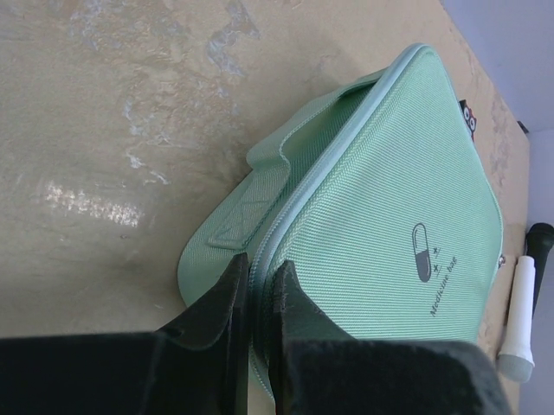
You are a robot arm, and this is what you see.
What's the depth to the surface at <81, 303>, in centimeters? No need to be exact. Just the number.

17

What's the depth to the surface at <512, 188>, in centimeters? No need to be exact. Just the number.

66

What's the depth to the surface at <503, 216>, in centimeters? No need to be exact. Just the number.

61

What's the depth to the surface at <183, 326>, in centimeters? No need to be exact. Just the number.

8

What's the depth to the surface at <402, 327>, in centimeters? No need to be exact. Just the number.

19

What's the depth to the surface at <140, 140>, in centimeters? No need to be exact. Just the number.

19

